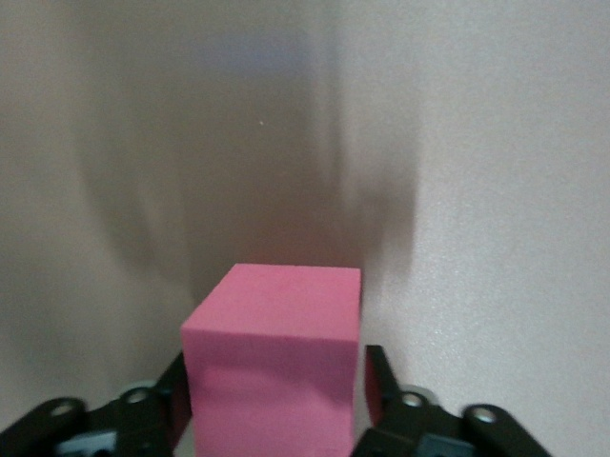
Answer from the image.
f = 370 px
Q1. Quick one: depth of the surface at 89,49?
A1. 6.1 inches.

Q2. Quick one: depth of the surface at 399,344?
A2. 7.0 inches.

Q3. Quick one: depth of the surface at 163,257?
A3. 7.1 inches.

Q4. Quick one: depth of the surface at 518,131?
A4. 5.6 inches.

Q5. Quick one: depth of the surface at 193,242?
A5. 6.9 inches.

